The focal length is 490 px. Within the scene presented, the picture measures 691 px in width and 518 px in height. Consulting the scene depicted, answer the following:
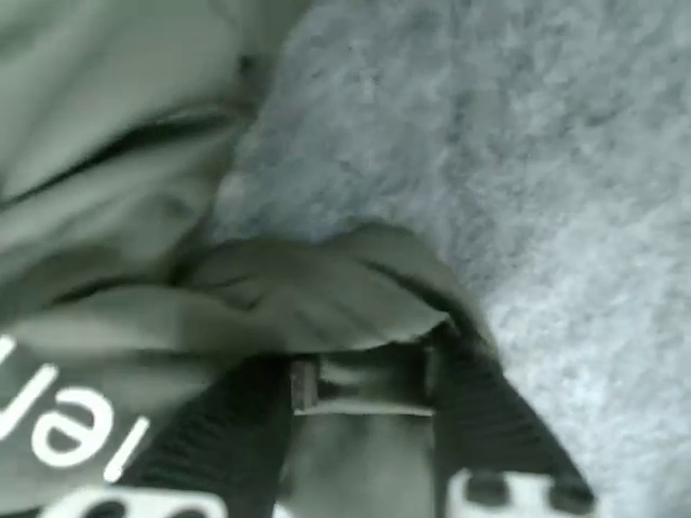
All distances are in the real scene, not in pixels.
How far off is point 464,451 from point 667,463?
0.119 m

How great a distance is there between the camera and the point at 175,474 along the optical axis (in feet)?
0.272

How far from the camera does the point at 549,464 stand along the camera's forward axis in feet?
0.272

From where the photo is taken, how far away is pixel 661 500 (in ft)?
0.552

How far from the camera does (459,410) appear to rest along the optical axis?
0.096 metres

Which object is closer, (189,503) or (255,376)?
(189,503)

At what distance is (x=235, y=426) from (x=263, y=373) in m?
0.017

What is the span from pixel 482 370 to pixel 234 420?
5.3 centimetres

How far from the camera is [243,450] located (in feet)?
0.296

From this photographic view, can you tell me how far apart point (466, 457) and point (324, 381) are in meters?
0.041

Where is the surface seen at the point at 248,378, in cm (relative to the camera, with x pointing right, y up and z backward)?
(-1.9, -2.7, -10.9)

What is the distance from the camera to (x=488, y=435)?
90 mm

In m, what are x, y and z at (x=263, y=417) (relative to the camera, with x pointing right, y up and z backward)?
(-0.014, -0.033, -0.099)

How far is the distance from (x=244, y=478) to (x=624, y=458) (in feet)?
0.443

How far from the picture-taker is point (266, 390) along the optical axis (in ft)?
0.348

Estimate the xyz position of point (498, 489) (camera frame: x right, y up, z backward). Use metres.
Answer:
(0.025, -0.036, -0.076)

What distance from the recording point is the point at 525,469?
0.267 ft

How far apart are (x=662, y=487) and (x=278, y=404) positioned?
14.5cm

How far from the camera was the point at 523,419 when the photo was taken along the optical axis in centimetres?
9.3
